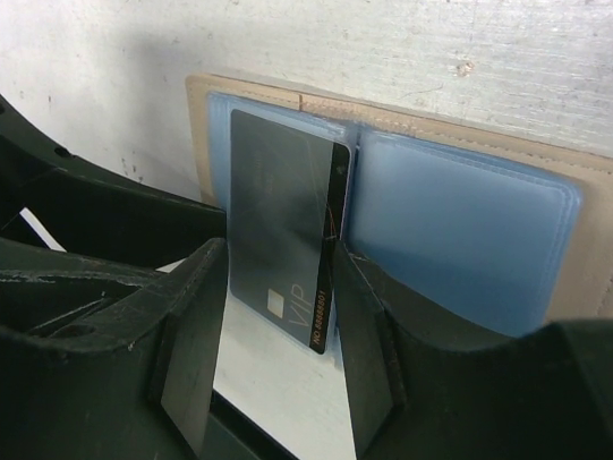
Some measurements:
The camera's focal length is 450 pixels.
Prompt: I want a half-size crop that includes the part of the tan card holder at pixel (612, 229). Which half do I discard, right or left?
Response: left

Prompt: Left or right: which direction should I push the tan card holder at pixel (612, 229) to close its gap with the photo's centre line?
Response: left

